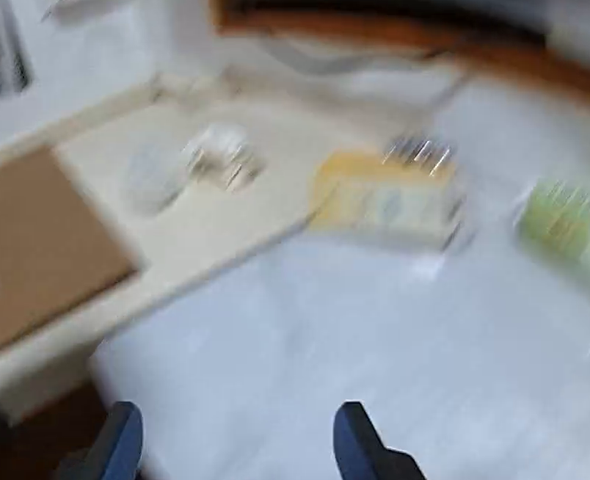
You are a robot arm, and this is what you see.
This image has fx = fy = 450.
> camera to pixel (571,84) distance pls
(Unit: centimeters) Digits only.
30.6
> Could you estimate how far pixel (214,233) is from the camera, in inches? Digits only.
15.7
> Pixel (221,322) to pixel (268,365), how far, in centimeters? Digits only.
5.4
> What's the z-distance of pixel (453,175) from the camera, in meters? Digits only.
0.339
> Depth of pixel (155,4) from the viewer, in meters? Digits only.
0.658
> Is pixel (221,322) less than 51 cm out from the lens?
Yes.
